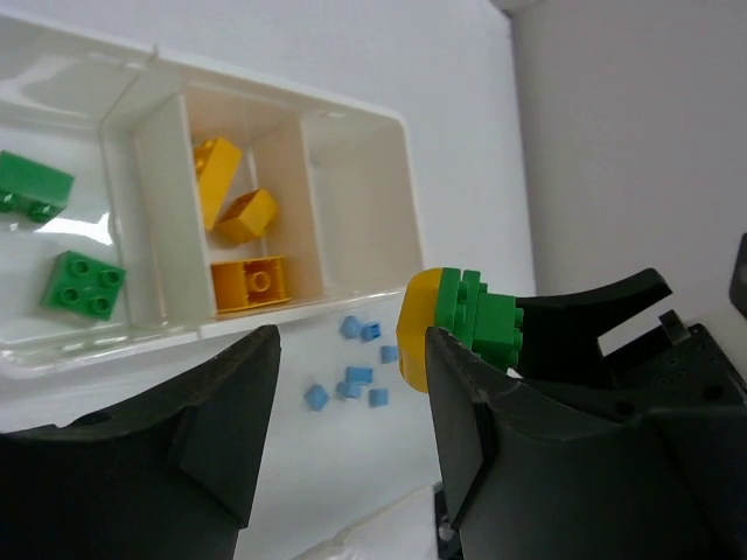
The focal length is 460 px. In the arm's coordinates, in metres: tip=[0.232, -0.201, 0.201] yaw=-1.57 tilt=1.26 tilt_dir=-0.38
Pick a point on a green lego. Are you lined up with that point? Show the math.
Green lego: at (84, 285)
Where the gripper would land if lowered vertically: (122, 355)
Error right in the image ≈ -0.031 m
Error up in the image ≈ 0.036 m
Image right, in the arm's axes = (cos(yaw), sin(yaw)) = (cos(-1.57), sin(-1.57)) = (0.001, -1.000)
Image up, in the arm's axes = (-sin(yaw), cos(yaw)) = (1.000, 0.001)
Move = error right · image right + error up · image up = -0.031 · (0.001, -1.000) + 0.036 · (1.000, 0.001) = (0.036, 0.031) m
Target = tip + move = (0.232, -0.201) + (0.036, 0.031) = (0.268, -0.170) m
Distance to move = √(0.036² + 0.031²) = 0.048 m
Lined up (within 0.02 m)? 0.048 ≥ 0.02, so no
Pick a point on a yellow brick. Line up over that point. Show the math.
Yellow brick: at (245, 222)
Where the gripper would land if lowered vertically: (122, 355)
Error right in the image ≈ 0.055 m
Error up in the image ≈ 0.090 m
Image right, in the arm's axes = (cos(yaw), sin(yaw)) = (cos(-1.57), sin(-1.57)) = (0.001, -1.000)
Image up, in the arm's axes = (-sin(yaw), cos(yaw)) = (1.000, 0.001)
Move = error right · image right + error up · image up = 0.055 · (0.001, -1.000) + 0.090 · (1.000, 0.001) = (0.090, -0.055) m
Target = tip + move = (0.232, -0.201) + (0.090, -0.055) = (0.322, -0.256) m
Distance to move = √(0.090² + (-0.055)²) = 0.105 m
Lined up to begin with (within 0.02 m)? 0.105 ≥ 0.02, so no
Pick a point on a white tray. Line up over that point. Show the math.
White tray: at (114, 113)
Where the gripper would land if lowered vertically: (122, 355)
Error right in the image ≈ -0.029 m
Error up in the image ≈ 0.136 m
Image right, in the arm's axes = (cos(yaw), sin(yaw)) = (cos(-1.57), sin(-1.57)) = (0.001, -1.000)
Image up, in the arm's axes = (-sin(yaw), cos(yaw)) = (1.000, 0.001)
Move = error right · image right + error up · image up = -0.029 · (0.001, -1.000) + 0.136 · (1.000, 0.001) = (0.136, 0.029) m
Target = tip + move = (0.232, -0.201) + (0.136, 0.029) = (0.368, -0.172) m
Distance to move = √(0.136² + 0.029²) = 0.139 m
Lined up to begin with (within 0.02 m)? 0.139 ≥ 0.02, so no
